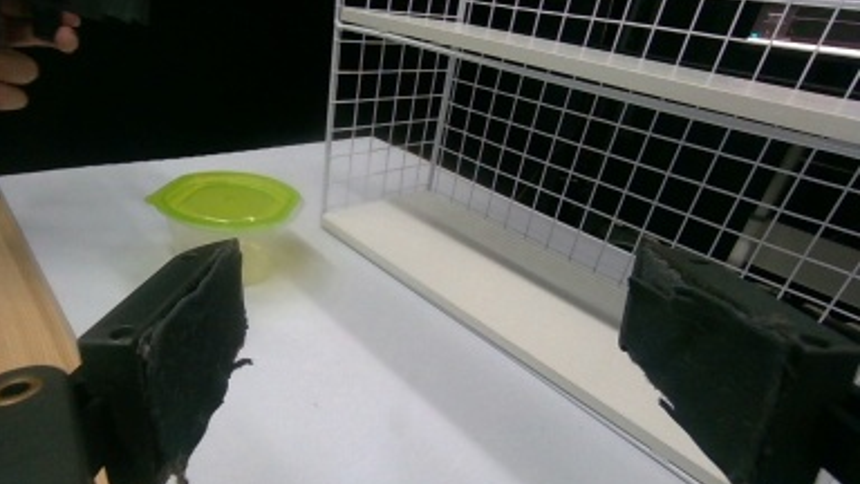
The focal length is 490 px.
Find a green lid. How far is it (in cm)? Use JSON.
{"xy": [216, 200], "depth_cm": 36.8}
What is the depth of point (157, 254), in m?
0.405
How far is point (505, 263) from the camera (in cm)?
44.0
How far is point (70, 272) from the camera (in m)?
0.367
